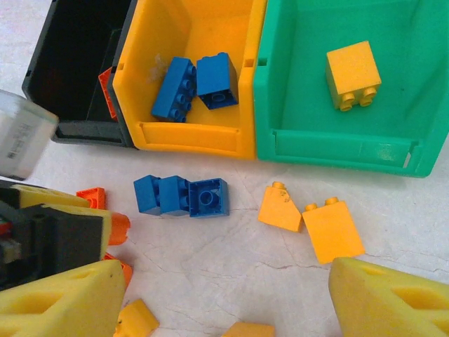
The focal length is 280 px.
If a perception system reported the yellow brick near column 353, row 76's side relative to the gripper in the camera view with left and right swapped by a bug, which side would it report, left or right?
Left.

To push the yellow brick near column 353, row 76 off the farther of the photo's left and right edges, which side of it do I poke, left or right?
Right.

